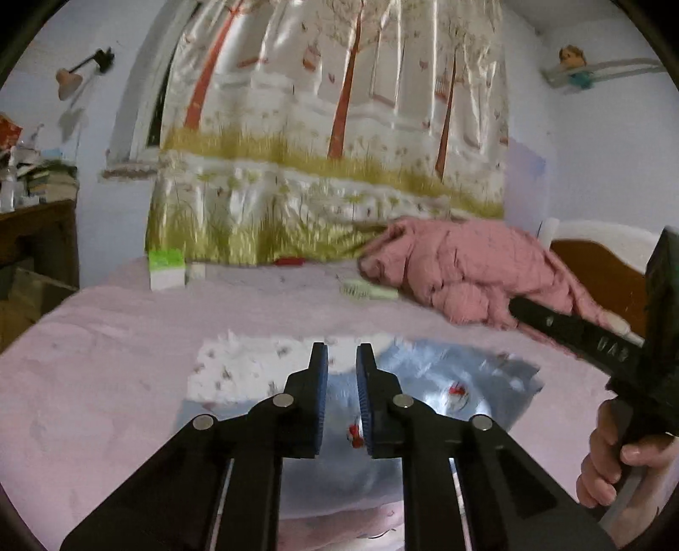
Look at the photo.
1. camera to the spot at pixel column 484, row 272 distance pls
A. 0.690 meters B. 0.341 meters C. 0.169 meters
A
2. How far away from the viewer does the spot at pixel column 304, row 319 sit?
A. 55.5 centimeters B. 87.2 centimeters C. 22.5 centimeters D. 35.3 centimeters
A
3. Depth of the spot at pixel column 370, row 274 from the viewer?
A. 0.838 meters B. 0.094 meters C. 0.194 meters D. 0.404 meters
A
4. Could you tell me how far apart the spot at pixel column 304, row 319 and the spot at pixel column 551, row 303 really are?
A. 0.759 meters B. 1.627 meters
A
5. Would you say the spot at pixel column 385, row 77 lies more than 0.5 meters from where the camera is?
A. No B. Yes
B
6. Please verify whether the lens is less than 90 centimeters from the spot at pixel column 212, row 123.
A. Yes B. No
A
